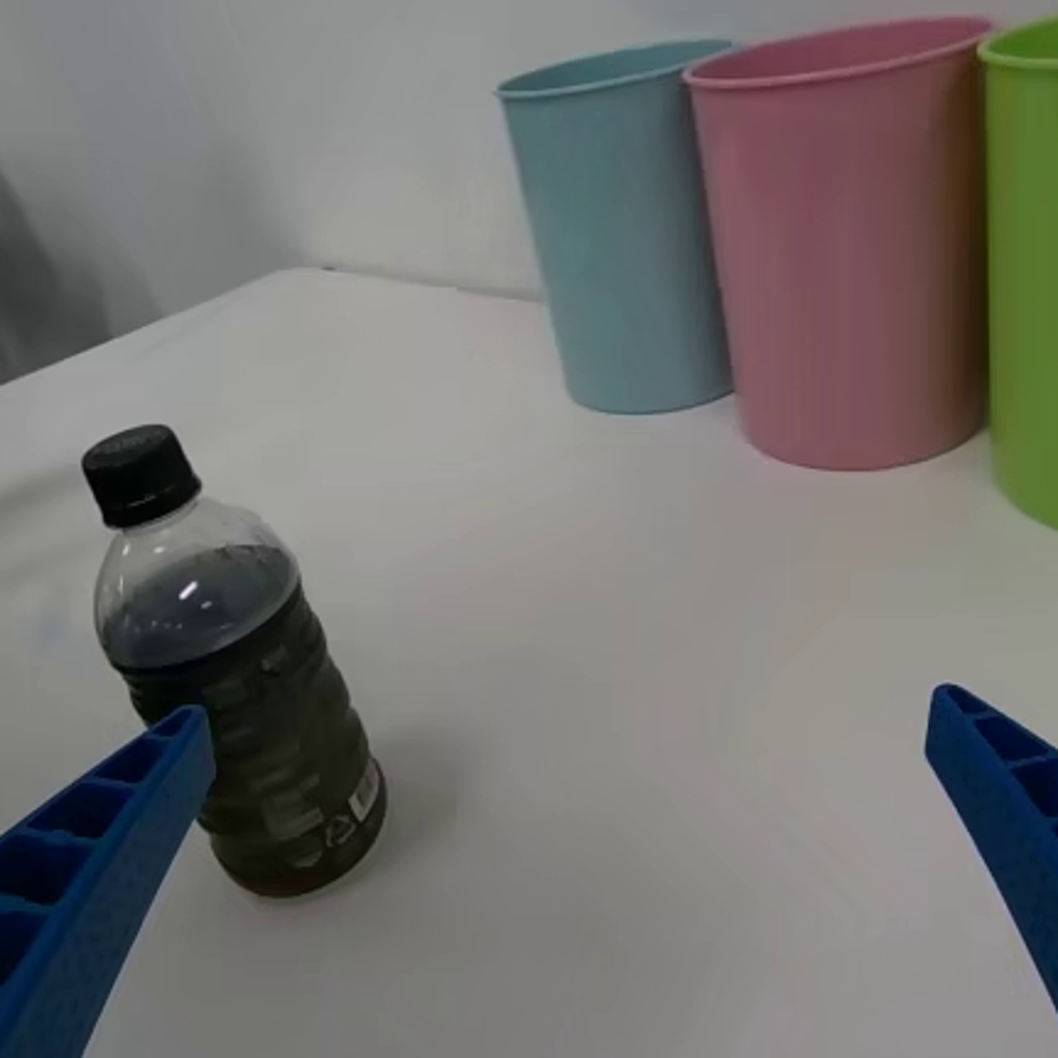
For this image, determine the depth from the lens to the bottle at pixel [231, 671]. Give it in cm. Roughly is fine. 32 cm
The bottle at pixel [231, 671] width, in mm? 65 mm
